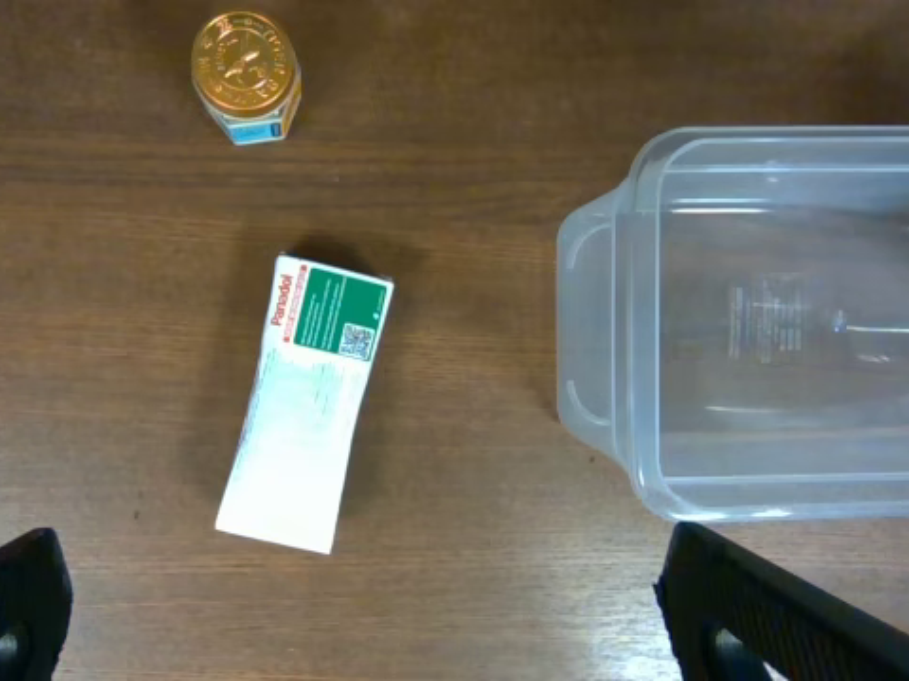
Operator: When the gold-lidded jar is dragged toward the photo's centre, which side of it trails, right or left?
Robot: Left.
Operator: Would the NumPy slice img[:, img.shape[1] // 2:] include the gold-lidded jar?
Robot: No.
